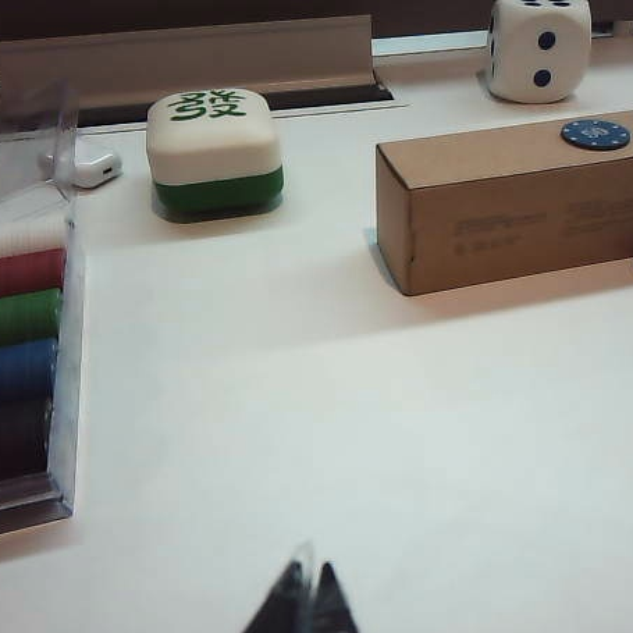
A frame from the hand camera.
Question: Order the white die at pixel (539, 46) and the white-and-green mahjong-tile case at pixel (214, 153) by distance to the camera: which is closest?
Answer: The white-and-green mahjong-tile case

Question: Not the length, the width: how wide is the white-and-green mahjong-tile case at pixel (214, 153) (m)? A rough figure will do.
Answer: 0.08 m

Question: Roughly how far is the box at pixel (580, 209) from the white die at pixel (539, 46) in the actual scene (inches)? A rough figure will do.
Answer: 11 in

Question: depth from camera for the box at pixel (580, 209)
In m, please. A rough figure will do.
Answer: 0.36 m

